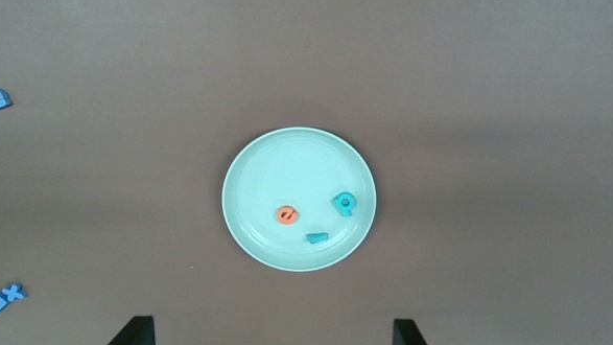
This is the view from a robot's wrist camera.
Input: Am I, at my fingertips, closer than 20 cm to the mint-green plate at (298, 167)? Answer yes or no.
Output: no
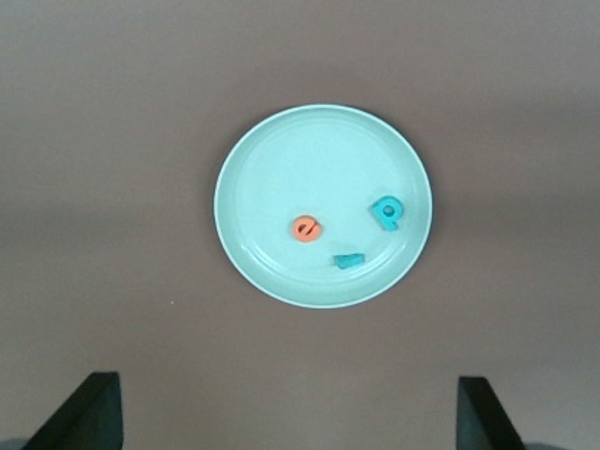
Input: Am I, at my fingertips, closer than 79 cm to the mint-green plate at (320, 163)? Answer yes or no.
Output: yes
